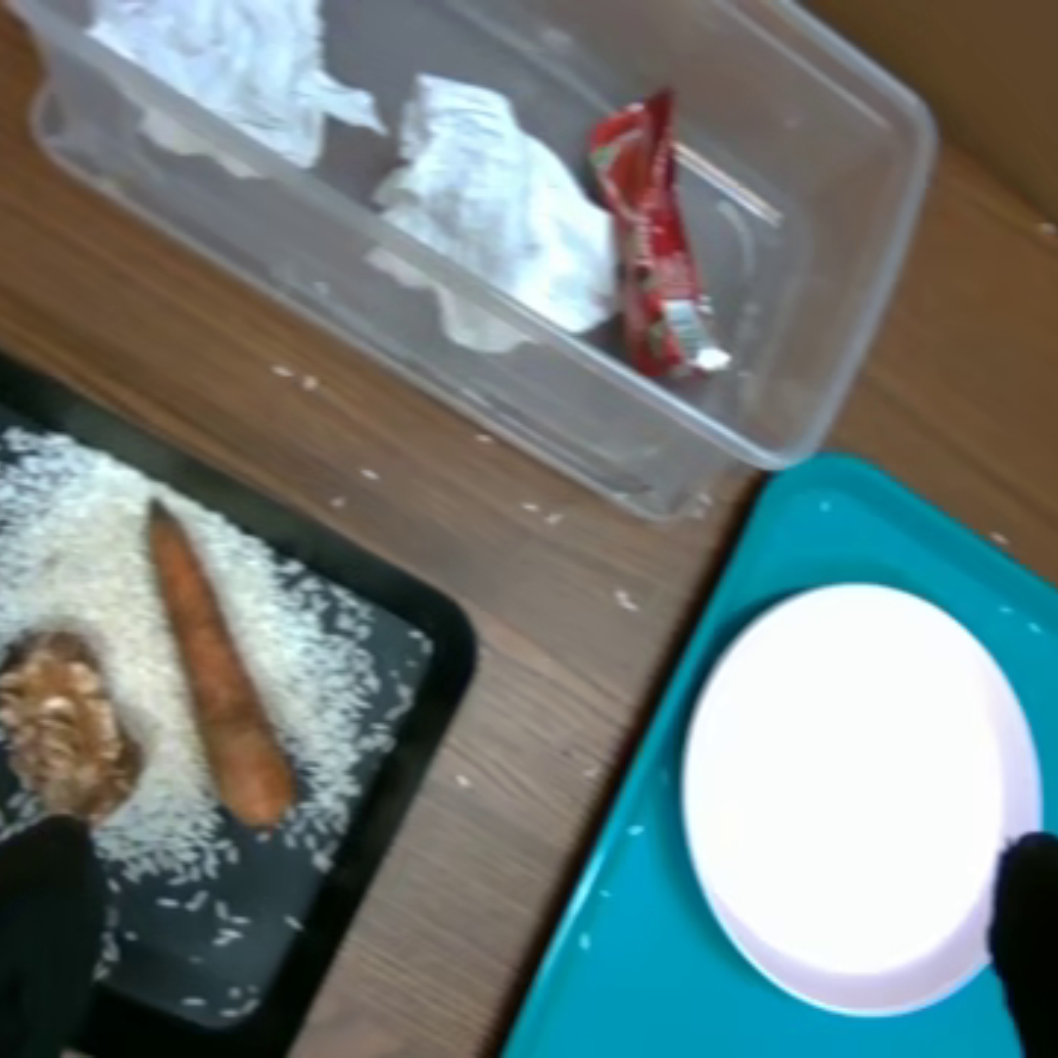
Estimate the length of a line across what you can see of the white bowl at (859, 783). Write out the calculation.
True span: about 18.4 cm
Edge pixels: (782, 985), (931, 605)
Apparent span = sqrt((931 - 782)^2 + (985 - 605)^2) = 408 px
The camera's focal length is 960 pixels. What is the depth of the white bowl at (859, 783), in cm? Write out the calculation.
Depth = focal length * true span / apparent span = 960 * 18.4 / 408 = 43.3 cm
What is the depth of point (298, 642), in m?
0.375
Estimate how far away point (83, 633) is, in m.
0.347
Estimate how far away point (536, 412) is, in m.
0.413
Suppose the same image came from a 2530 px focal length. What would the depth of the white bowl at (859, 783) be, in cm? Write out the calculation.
Depth = focal length * true span / apparent span = 2530 * 18.4 / 408 = 114.1 cm
